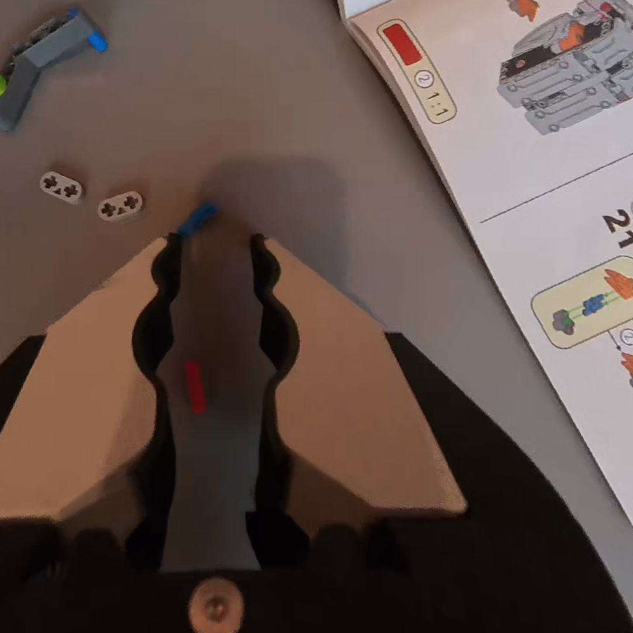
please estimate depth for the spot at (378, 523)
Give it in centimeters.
The camera is 6.8 cm from the spot at (378, 523).
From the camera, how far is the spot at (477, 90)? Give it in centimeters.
It's about 16.0 cm away.
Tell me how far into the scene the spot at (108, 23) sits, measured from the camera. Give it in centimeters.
Roughly 15.4 cm from the viewpoint.
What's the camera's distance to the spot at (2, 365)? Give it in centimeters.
I'd say 7.8 cm.
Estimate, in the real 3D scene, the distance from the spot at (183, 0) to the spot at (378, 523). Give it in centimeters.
That's roughly 17.9 cm.
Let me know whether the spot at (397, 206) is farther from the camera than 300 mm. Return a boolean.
false
